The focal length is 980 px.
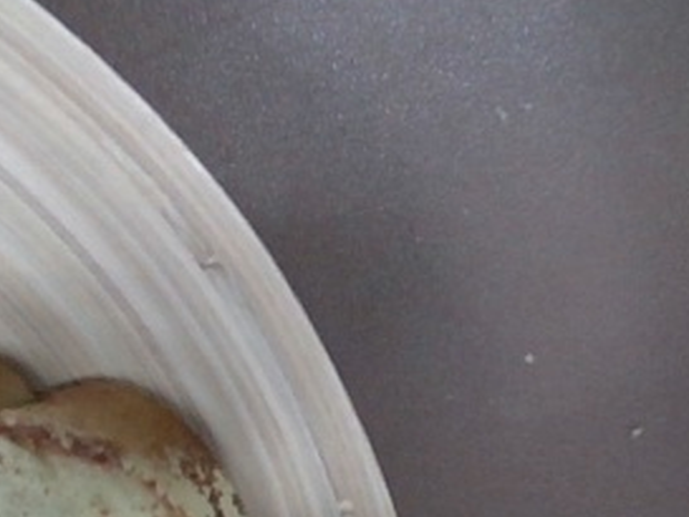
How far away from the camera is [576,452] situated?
0.198m

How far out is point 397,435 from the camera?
19.3 cm

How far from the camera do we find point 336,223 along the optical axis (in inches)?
7.40

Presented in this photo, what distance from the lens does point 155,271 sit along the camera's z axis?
0.478 feet

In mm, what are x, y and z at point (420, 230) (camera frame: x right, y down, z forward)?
(14, -5, 190)

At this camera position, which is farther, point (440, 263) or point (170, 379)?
point (440, 263)

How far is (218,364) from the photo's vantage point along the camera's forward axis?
14.8 cm

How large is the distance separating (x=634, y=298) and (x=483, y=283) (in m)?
0.030

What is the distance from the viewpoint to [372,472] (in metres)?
0.147

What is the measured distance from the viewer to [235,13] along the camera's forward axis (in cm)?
18.2

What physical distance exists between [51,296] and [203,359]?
0.085ft

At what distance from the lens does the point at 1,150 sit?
0.143 m

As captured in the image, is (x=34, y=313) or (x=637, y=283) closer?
(x=34, y=313)

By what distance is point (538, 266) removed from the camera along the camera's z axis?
0.194m

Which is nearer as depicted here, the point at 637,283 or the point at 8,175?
the point at 8,175

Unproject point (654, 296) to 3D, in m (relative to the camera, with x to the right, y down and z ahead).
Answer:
(0.061, 0.008, 0.197)

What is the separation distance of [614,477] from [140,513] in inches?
4.09

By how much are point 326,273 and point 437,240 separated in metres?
0.022

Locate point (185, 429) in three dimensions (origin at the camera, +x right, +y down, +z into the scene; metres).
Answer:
(-0.025, 0.027, 0.150)

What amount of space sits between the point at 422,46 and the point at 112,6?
0.057m
